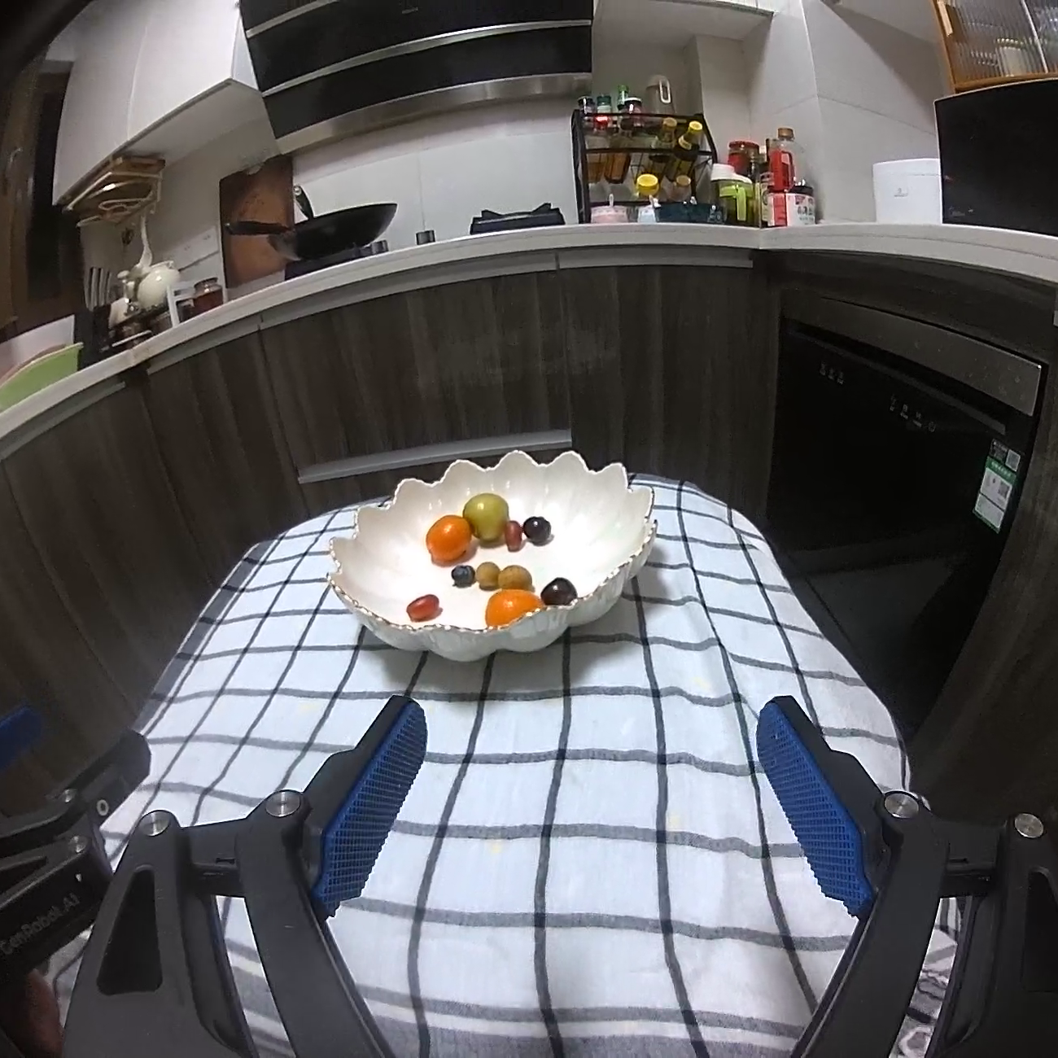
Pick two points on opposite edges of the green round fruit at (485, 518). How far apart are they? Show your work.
Actual size ≈ 4.8 cm
Opposite edges: (485, 493), (485, 543)
Apparent size = 543 − 493 = 50 px
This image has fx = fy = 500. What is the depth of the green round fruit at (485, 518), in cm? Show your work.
Distance from the camera = focal length × actual size ÷ apparent size = 500 × 4.8 ÷ 50 = 48.0 cm
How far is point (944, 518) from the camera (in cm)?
46.5
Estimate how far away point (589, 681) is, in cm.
33.9
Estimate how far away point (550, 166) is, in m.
1.039
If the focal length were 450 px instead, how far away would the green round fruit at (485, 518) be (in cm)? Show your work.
Distance from the camera = focal length × actual size ÷ apparent size = 450 × 4.8 ÷ 50 = 43.2 cm
